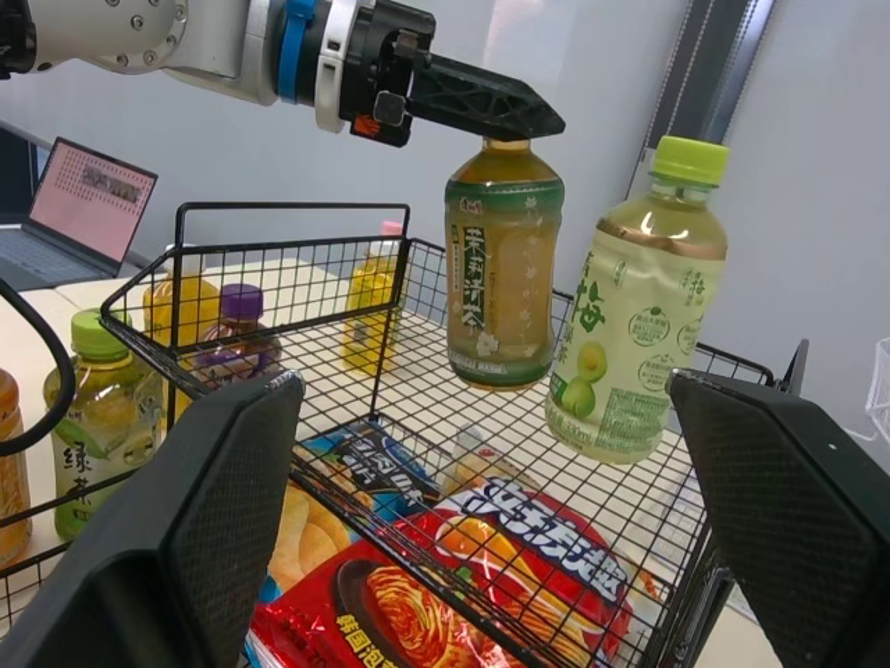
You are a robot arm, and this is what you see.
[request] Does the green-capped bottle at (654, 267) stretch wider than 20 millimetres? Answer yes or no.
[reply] Yes.
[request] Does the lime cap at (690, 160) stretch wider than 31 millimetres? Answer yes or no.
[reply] No.
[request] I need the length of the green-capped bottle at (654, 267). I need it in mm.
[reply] 144 millimetres.
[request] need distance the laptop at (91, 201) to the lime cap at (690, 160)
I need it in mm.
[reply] 1203 millimetres.
